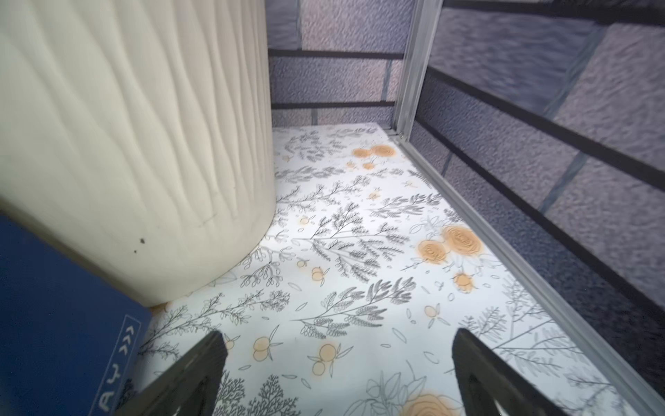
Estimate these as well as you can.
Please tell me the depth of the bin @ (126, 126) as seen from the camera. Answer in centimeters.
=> 10.8 centimeters.
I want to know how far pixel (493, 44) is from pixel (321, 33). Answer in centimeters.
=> 26.9 centimeters.
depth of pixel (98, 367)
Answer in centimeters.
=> 11.3 centimeters.
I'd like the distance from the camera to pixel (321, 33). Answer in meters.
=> 0.410 meters.
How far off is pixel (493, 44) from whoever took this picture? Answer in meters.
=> 0.311 meters.
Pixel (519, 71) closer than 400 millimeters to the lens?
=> Yep.
